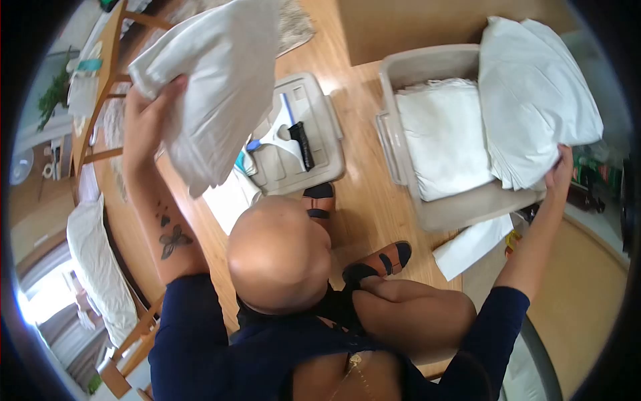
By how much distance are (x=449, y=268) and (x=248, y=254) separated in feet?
2.093

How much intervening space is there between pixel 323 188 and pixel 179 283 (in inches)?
17.37

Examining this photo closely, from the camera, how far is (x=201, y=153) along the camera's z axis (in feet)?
0.793

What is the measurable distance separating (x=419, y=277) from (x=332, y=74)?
714mm

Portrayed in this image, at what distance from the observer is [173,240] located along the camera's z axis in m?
0.221

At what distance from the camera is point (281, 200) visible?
0.243m

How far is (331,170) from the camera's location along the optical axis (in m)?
0.545

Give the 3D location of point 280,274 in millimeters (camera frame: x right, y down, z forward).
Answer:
(-44, 73, 206)

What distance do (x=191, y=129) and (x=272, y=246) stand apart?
0.567ft

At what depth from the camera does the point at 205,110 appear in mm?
195

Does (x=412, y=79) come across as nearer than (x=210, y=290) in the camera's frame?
No

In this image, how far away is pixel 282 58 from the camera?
1.604 feet

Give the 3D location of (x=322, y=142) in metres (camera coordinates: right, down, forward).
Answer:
(0.001, -0.168, 0.531)

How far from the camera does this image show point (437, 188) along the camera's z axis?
0.394m

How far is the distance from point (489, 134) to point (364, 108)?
33.6cm

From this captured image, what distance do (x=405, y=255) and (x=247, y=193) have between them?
1.672 feet

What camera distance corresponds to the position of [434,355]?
23.3cm

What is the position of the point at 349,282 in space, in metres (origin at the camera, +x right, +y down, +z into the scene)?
(0.081, 0.227, 0.575)

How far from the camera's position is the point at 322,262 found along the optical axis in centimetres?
26.7
